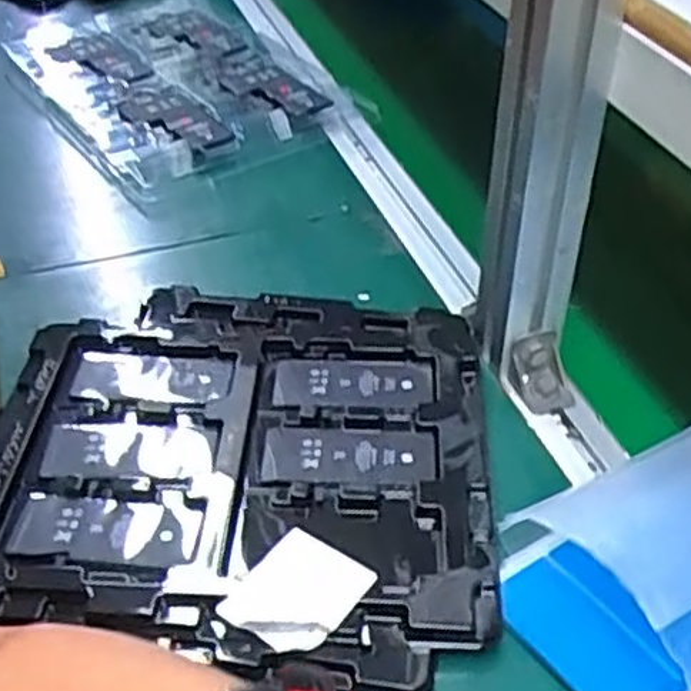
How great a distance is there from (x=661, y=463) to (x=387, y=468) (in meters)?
0.140

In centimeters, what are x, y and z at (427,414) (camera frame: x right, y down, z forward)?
(4.6, 3.9, 51.6)

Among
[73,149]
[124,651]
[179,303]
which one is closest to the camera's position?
[124,651]

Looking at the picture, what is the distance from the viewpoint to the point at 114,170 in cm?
75.2

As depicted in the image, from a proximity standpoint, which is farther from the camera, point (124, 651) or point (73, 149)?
point (73, 149)

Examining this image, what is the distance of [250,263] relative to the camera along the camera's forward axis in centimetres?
67.6

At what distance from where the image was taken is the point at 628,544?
1.361ft

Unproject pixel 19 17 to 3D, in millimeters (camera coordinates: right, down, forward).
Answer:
(-355, -356, 1011)

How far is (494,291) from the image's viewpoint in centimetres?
54.5

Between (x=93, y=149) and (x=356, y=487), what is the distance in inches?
17.46

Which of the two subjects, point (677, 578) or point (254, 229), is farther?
point (254, 229)

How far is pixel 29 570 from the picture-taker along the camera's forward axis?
1.432 ft

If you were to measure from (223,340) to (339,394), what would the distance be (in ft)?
0.289

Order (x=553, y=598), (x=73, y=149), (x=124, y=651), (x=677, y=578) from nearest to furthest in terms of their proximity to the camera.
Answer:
(x=124, y=651)
(x=677, y=578)
(x=553, y=598)
(x=73, y=149)

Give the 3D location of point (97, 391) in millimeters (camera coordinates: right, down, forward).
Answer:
(-145, 27, 536)

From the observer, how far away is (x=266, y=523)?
0.466 m

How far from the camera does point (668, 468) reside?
0.461 meters

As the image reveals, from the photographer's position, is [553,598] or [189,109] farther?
[189,109]

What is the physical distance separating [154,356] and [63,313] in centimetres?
7.7

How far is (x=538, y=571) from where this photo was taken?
1.485 feet

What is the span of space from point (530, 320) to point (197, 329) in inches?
8.12

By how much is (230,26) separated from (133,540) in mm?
610

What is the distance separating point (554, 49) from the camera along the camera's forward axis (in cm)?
44.0
